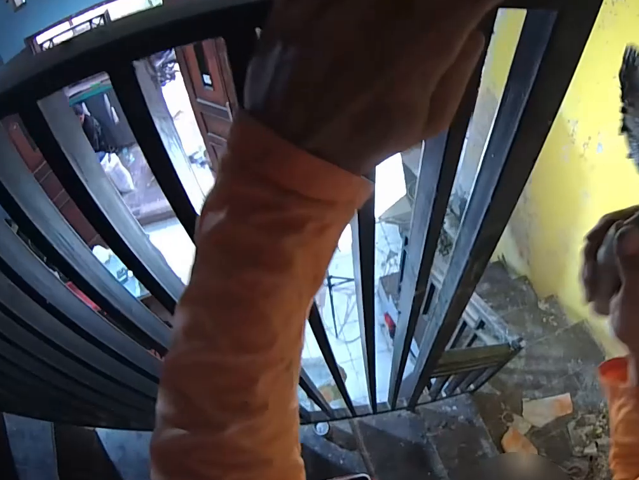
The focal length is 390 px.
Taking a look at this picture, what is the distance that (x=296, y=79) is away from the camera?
148mm

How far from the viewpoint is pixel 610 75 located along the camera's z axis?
121.1 centimetres

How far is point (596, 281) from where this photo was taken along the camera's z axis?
11.03 inches

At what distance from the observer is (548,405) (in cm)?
163.4

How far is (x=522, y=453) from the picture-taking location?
4.816 ft

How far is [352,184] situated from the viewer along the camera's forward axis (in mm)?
191

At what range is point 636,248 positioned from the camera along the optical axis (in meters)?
0.215

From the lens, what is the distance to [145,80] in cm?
18.9
